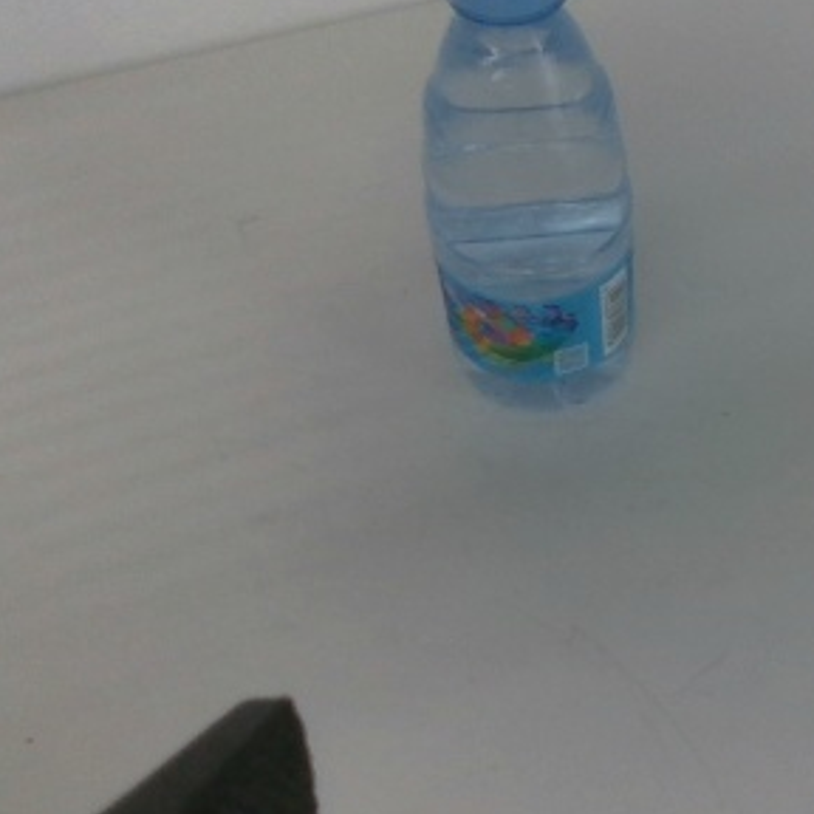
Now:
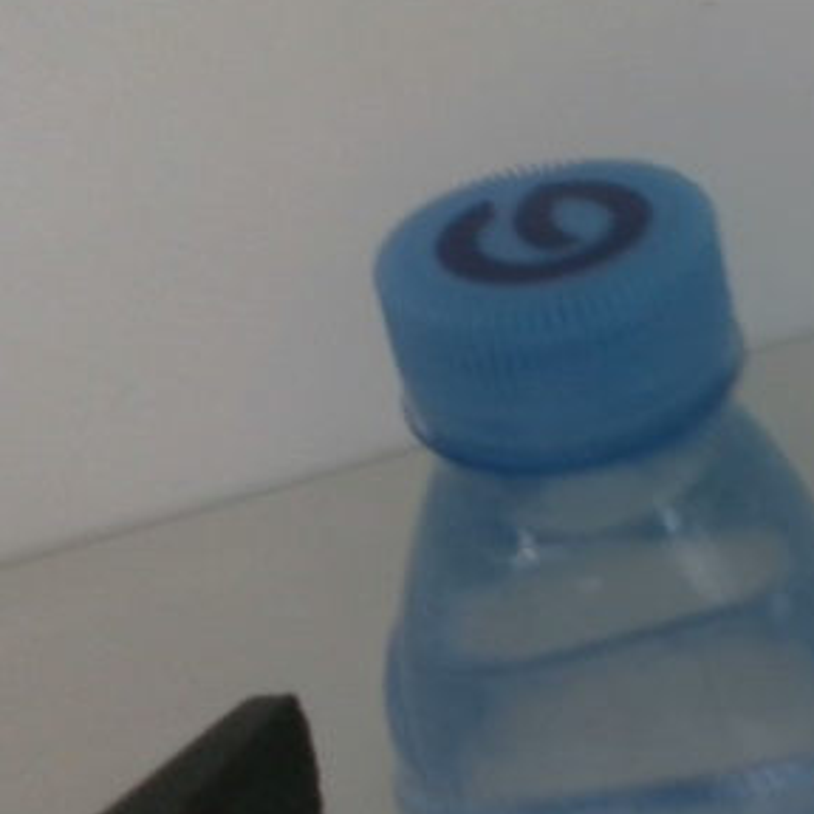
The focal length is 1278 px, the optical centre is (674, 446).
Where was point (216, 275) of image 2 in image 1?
out of view
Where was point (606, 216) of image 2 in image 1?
out of view
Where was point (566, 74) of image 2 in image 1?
out of view
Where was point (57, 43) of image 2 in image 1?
out of view
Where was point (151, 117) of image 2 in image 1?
out of view
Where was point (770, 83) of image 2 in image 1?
out of view
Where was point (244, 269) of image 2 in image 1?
out of view
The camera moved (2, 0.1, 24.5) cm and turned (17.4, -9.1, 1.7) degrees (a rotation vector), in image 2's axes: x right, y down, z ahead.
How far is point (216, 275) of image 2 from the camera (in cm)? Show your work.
In image 1: out of view, so can't triangulate
Estimated depth ~ 34.0 cm
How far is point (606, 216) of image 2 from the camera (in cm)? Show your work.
In image 1: out of view, so can't triangulate
Estimated depth ~ 36.3 cm
